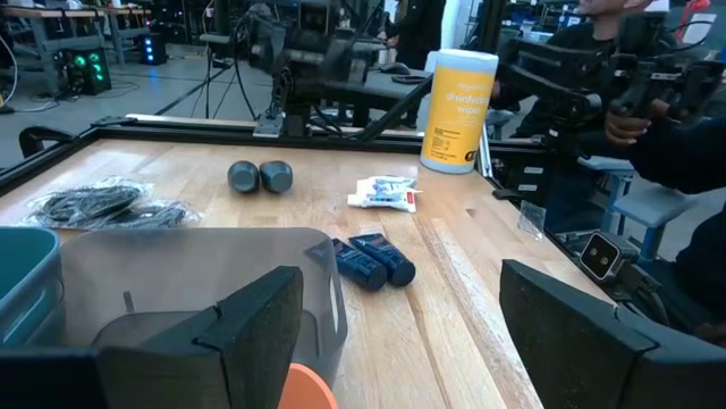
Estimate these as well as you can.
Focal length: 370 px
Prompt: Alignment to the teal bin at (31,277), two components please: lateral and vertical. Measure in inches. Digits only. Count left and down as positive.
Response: 8.8, 2.6

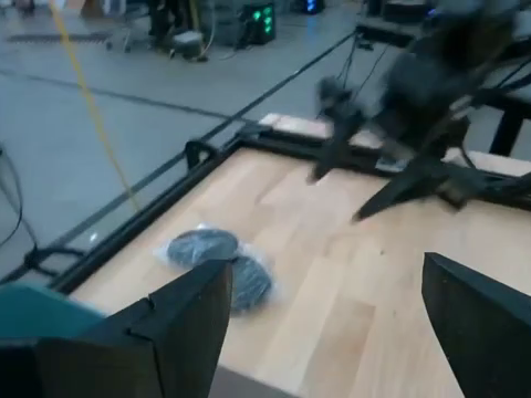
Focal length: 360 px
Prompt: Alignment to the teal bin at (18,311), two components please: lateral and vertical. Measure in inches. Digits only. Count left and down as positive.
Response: 11.2, 6.6

